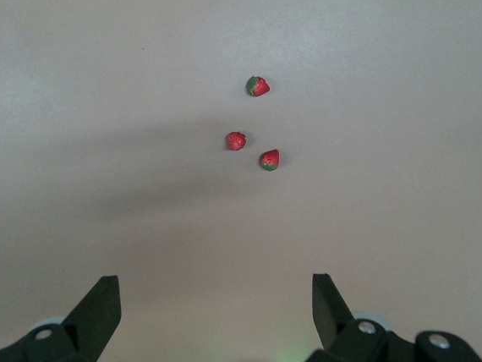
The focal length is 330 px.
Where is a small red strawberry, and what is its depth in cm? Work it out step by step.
Position in the image: (257, 86)
Opposite edges: (248, 92), (265, 80)
Span in pixels = √((265 − 248)² + (92 − 80)²) = 21 px
Actual span ≈ 3.5 cm
Distance from the camera = focal length × actual span / span in pixels = 330 × 3.5 / 21 = 55.0 cm
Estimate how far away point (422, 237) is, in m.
0.616
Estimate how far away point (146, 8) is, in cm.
52.2
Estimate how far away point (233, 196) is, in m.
0.600
